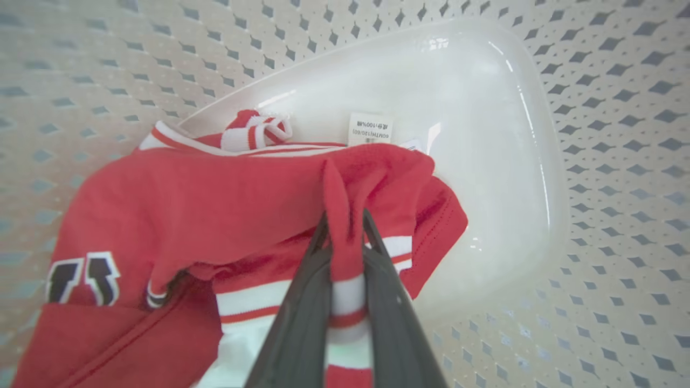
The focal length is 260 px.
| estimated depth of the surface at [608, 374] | 4.2 in |
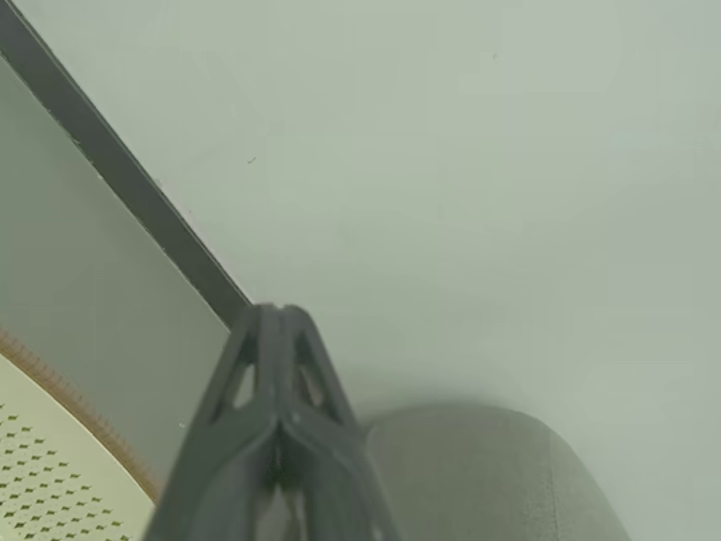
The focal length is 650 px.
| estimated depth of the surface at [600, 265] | 27.6 in |
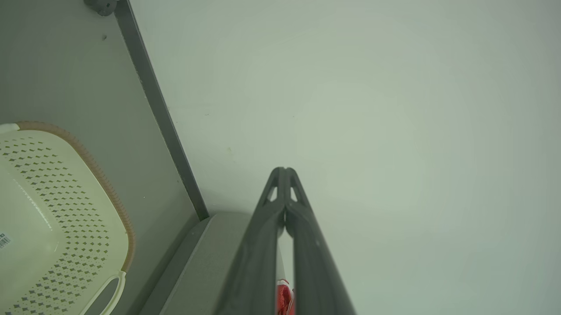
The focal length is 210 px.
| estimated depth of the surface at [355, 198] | 24.9 in |
